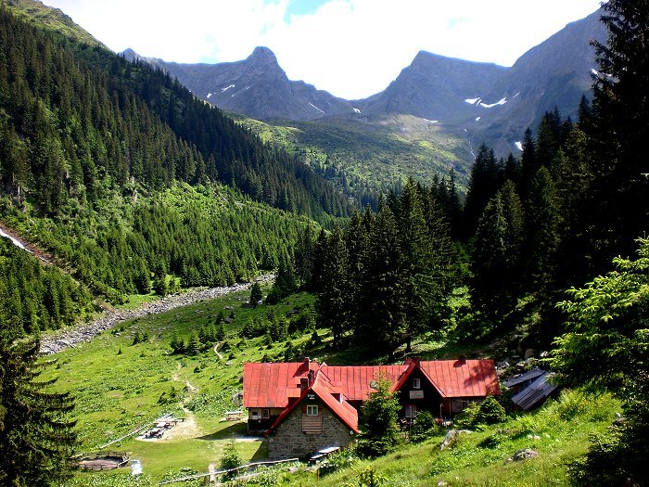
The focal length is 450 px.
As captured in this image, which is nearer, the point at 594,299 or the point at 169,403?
the point at 594,299

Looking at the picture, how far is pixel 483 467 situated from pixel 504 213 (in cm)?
4160

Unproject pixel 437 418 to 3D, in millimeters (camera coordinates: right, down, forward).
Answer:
(8435, 13121, 33688)

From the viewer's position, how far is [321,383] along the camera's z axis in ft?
113

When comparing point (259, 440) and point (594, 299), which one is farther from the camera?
point (259, 440)

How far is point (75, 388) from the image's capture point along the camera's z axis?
191 feet

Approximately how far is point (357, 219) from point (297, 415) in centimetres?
4096

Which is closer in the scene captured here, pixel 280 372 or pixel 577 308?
pixel 577 308

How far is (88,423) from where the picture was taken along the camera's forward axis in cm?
4525

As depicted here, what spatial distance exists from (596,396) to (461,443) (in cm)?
1100

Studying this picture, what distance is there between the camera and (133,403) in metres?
50.2

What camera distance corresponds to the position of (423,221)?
2152 inches

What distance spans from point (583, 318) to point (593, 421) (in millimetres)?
9022

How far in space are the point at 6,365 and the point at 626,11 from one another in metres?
34.9

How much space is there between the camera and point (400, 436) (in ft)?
88.2

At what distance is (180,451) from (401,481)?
77.3 ft

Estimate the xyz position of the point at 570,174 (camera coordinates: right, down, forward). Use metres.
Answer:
(17.34, -4.83, 31.69)

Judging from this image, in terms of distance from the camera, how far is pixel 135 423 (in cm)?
4322

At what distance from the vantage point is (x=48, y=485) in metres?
24.6

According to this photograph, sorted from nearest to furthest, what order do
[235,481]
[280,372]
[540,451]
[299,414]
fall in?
[540,451] → [235,481] → [299,414] → [280,372]

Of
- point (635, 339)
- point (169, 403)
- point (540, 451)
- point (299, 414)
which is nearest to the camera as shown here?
point (635, 339)

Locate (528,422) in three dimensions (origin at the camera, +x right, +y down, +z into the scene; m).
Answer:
(8.35, 7.34, 18.45)

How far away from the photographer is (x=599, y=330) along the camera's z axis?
9812 millimetres
